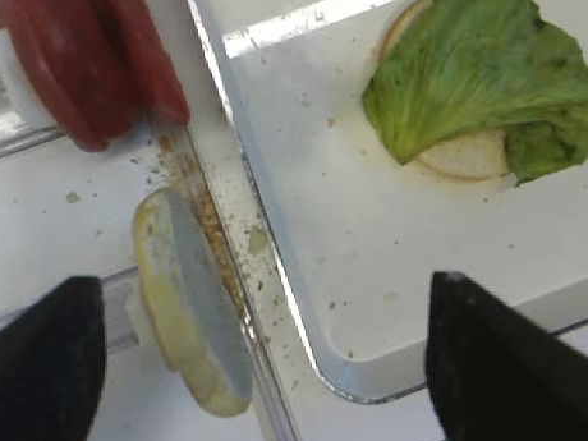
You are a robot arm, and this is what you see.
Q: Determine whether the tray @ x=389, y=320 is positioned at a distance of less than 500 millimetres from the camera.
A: Yes
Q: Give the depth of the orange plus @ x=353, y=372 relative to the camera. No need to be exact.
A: No orange plus in this image
